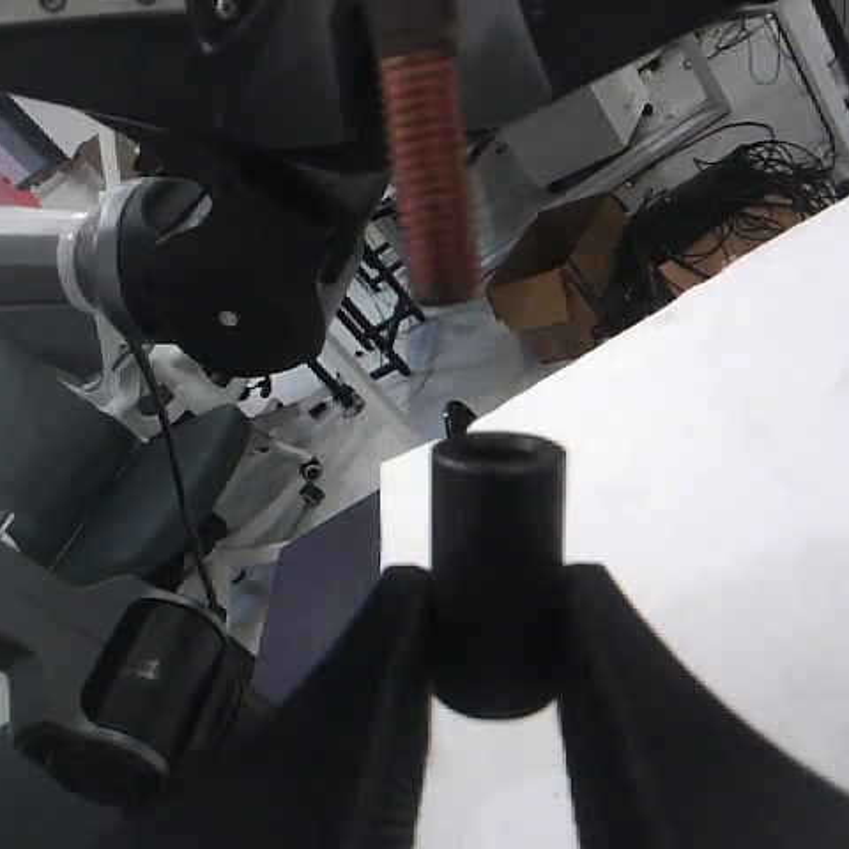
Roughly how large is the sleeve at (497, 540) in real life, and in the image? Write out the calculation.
Physical size ~ 3.6 cm
Opposite edges: (497, 432), (497, 718)
Apparent size = 718 - 432 = 286 px
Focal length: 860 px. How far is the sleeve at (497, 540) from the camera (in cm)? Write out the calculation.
Depth = focal length * physical size / apparent size = 860 * 3.6 / 286 = 10.8 cm
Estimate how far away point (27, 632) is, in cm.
43.0
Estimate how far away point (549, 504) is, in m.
0.106
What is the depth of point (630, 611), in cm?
10.2
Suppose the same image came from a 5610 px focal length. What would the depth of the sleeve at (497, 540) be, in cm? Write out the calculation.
Depth = focal length * physical size / apparent size = 5610 * 3.6 / 286 = 70.6 cm
